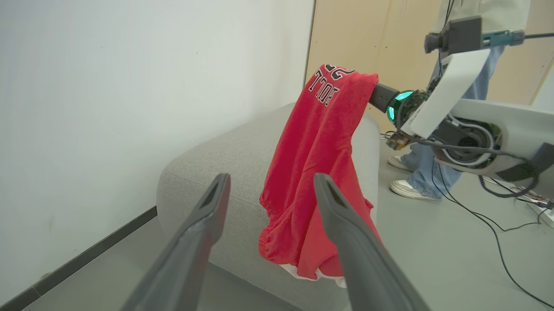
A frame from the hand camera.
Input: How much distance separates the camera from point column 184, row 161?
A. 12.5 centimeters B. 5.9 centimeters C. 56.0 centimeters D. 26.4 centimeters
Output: C.
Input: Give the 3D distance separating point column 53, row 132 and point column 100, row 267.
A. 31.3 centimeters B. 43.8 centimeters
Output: B.
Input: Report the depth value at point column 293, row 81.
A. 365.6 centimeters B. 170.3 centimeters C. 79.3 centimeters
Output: B.
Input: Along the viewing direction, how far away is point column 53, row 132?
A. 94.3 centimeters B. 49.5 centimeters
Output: B.
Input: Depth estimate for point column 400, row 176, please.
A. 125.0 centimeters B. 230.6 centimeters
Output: A.
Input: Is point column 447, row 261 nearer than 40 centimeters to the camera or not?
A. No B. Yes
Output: A.
